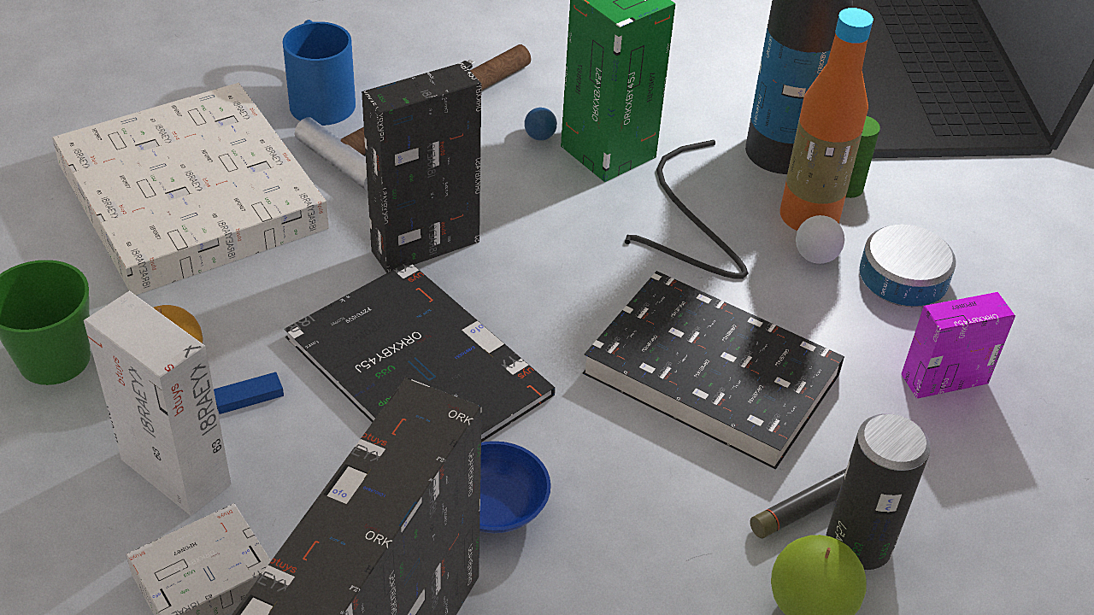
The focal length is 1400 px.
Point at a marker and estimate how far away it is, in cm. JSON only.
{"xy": [796, 506], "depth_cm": 111.4}
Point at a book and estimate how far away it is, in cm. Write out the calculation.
Position in the image: (714, 367)
Edge pixels: (616, 317), (812, 414)
Size in the image = sqrt((812 - 616)**2 + (414 - 317)**2) = 219 px
Physical size ~ 19.3 cm
Depth = focal length * physical size / size in the image = 1400 * 19.3 / 219 = 123.4 cm
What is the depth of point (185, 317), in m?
1.186
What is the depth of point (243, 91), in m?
1.438
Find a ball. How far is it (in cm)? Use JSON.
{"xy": [540, 124], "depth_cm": 143.6}
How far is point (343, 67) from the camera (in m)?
1.427
